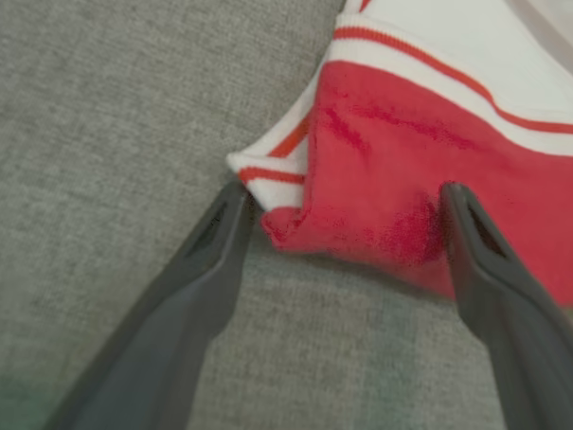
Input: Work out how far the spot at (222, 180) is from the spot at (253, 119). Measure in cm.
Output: 1.8 cm
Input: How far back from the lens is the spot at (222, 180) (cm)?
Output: 10.6 cm
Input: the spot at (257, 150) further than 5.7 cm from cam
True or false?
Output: true
